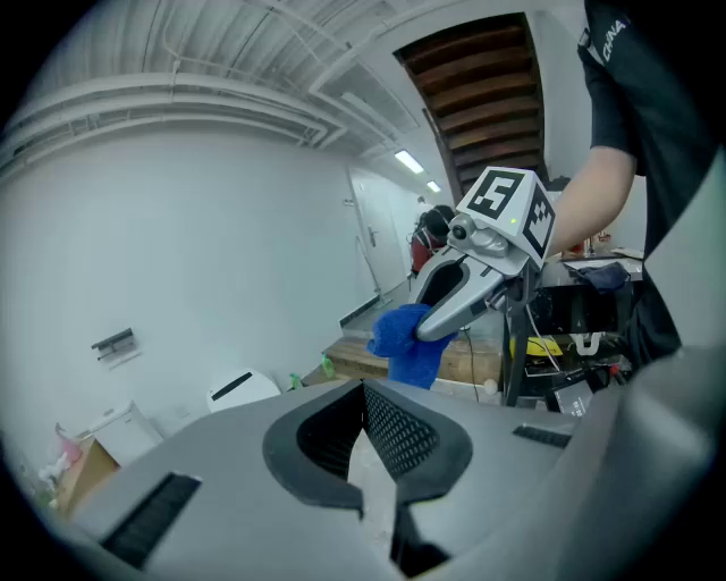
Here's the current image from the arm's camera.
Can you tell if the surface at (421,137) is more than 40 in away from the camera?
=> Yes
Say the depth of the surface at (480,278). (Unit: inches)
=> 5.7 in
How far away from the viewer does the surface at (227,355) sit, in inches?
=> 41.2 in
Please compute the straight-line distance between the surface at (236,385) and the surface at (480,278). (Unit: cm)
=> 133.4 cm
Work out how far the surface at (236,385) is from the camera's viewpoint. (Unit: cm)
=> 88.2 cm
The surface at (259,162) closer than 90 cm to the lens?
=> No
